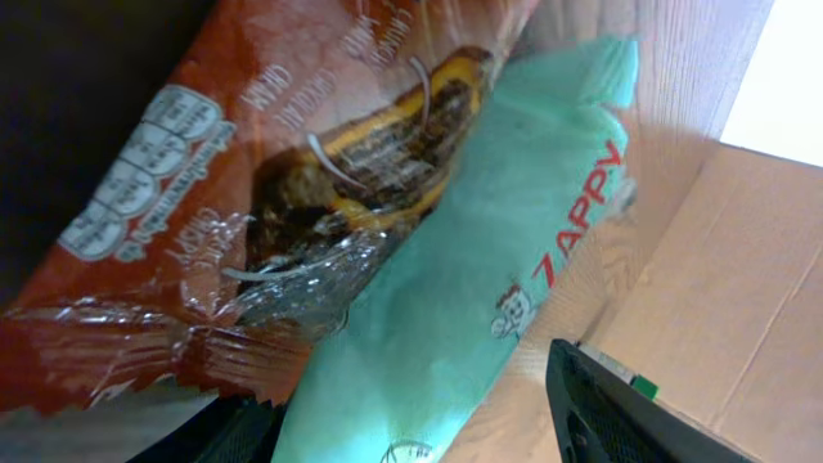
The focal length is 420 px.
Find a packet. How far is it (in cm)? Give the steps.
Pixel: (401, 374)
Opposite edges: (420, 229), (538, 309)
Span in pixels = √((538 - 420)² + (309 - 229)²) = 143 px
Real span ≈ 3.0 cm
Depth = focal length · real span / span in pixels = 420 · 3.0 / 143 = 8.8 cm
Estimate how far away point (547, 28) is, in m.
0.122
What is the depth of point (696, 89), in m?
0.327
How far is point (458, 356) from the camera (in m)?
0.083
